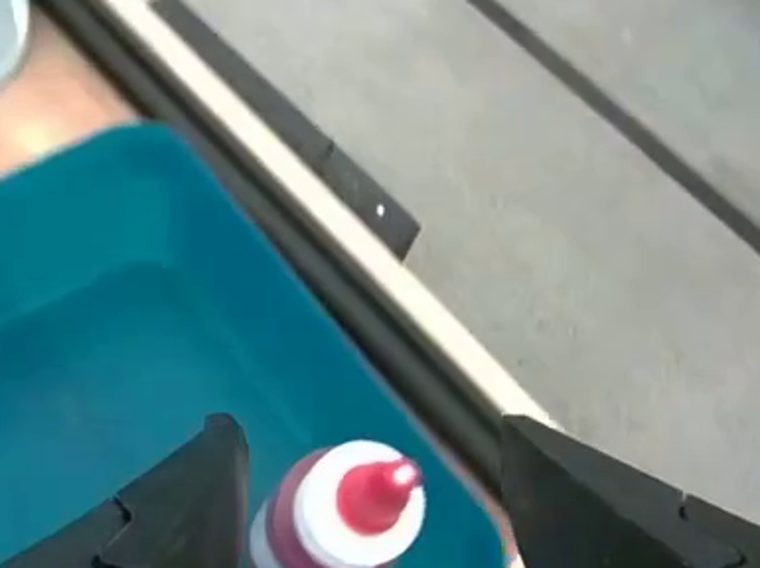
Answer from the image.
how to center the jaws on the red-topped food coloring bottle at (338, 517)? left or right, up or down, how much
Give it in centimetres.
1 cm left, 3 cm down.
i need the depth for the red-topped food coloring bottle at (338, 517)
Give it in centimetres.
14 cm.
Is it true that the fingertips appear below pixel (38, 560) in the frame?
No.
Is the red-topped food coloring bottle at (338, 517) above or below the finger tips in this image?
Below.
